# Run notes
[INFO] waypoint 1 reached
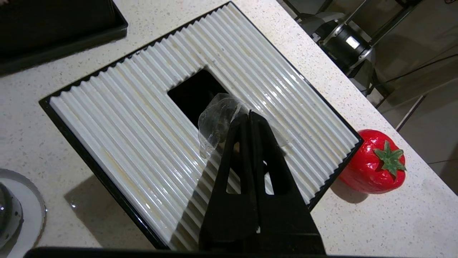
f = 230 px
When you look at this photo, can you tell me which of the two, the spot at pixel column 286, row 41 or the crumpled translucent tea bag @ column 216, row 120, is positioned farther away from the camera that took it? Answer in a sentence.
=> The more distant is the spot at pixel column 286, row 41.
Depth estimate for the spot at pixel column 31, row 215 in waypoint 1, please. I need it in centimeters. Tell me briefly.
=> Roughly 20.7 centimeters from the viewpoint.
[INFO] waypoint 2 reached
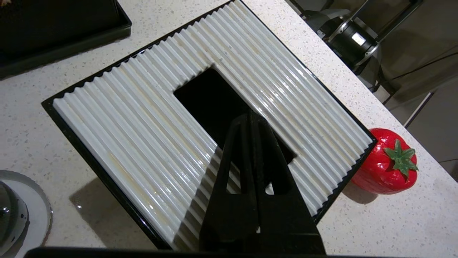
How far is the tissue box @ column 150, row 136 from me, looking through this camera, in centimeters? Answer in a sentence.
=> The tissue box @ column 150, row 136 sits about 11.2 centimeters away.
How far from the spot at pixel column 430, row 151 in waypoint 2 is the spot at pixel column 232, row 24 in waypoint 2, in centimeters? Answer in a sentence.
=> It comes to 74.8 centimeters.
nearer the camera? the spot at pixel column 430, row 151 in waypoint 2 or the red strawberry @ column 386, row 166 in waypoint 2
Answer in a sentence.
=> The red strawberry @ column 386, row 166 in waypoint 2 is in front.
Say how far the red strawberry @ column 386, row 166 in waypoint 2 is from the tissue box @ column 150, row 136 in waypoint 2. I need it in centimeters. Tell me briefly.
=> ~24.9 centimeters
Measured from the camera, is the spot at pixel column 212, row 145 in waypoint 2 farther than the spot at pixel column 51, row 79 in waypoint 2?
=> nope
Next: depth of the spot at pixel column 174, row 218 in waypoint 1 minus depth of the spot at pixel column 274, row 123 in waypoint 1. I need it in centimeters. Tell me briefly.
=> Just about -3.1 centimeters.
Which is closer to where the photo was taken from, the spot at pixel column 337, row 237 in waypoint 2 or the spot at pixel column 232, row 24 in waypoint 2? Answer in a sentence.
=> The spot at pixel column 232, row 24 in waypoint 2 is nearer.
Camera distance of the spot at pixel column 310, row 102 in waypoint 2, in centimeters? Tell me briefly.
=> 13.7 centimeters.
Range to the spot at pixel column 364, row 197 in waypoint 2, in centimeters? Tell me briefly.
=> About 29.6 centimeters.
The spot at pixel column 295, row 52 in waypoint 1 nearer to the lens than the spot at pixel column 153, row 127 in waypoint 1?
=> nope
